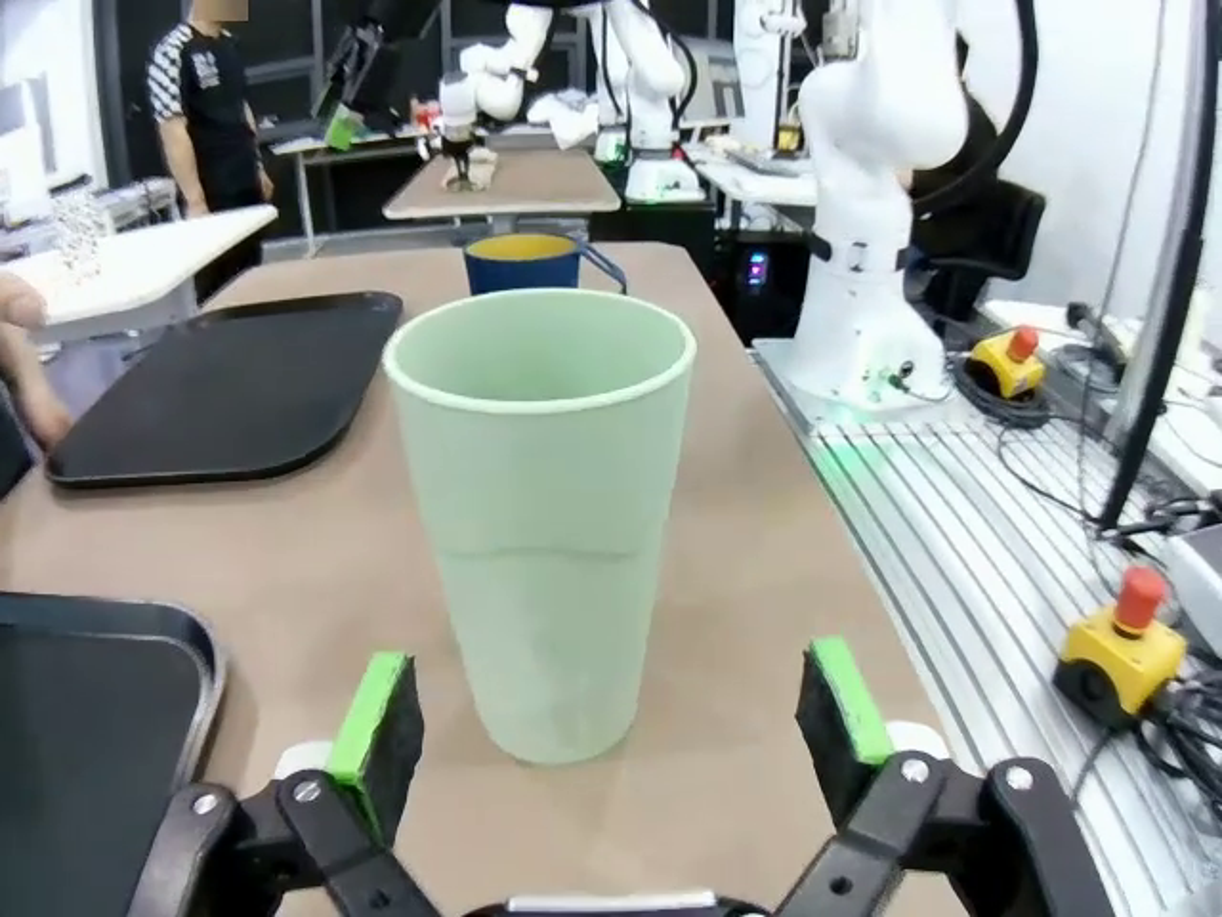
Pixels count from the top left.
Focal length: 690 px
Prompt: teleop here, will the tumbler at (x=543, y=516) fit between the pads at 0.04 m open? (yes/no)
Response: No

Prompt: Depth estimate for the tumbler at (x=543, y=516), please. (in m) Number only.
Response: 0.177

